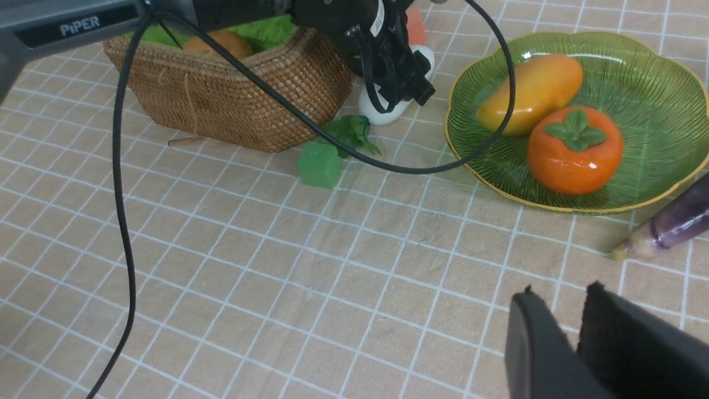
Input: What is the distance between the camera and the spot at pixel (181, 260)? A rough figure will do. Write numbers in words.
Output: Five hundred thirty-eight millimetres.
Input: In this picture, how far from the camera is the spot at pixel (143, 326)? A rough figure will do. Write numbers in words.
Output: Five hundred millimetres.
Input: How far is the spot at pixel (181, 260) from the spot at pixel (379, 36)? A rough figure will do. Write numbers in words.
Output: Three hundred ten millimetres.
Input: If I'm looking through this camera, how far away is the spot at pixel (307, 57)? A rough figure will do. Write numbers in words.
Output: Five hundred twenty-nine millimetres.
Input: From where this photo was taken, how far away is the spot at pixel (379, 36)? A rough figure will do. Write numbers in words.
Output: Four hundred thirty-two millimetres.
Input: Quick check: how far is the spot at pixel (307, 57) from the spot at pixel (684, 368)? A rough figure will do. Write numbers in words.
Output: Four hundred ninety-eight millimetres.
